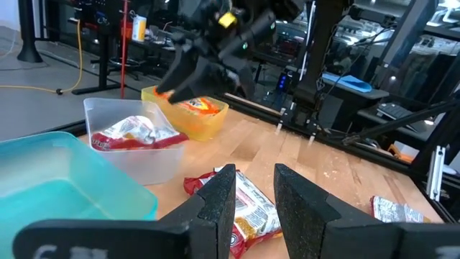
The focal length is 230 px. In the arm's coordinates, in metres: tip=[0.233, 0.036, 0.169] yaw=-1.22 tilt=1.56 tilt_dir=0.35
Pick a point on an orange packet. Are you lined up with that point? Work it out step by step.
Orange packet: pixel (198, 106)
Where the gripper would land if lowered vertically: below the image
Offset right in the image ~ -0.062 m
Offset up in the image ~ 0.400 m
Image right, in the arm's axes = (cos(yaw), sin(yaw)) = (cos(-1.22), sin(-1.22)) = (0.344, -0.939)
Image up, in the arm's axes = (-sin(yaw), cos(yaw)) = (0.939, 0.344)
Move = offset right * image right + offset up * image up = -0.062 * (0.344, -0.939) + 0.400 * (0.939, 0.344) = (0.354, 0.196) m
Target = tip + move = (0.233, 0.036) + (0.354, 0.196) = (0.587, 0.232) m
Distance to move = sqrt(0.354**2 + 0.196**2) = 0.405 m
Lined up (within 0.02 m)? 0.405 >= 0.02, so no
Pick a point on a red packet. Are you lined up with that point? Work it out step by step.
Red packet: pixel (136, 133)
Where the gripper would land if lowered vertically: below the image
Offset right in the image ~ -0.128 m
Offset up in the image ~ 0.227 m
Image right, in the arm's axes = (cos(yaw), sin(yaw)) = (cos(-1.22), sin(-1.22)) = (0.344, -0.939)
Image up, in the arm's axes = (-sin(yaw), cos(yaw)) = (0.939, 0.344)
Move = offset right * image right + offset up * image up = -0.128 * (0.344, -0.939) + 0.227 * (0.939, 0.344) = (0.169, 0.198) m
Target = tip + move = (0.233, 0.036) + (0.169, 0.198) = (0.402, 0.234) m
Distance to move = sqrt(0.169**2 + 0.198**2) = 0.260 m
Lined up (within 0.02 m)? 0.260 >= 0.02, so no
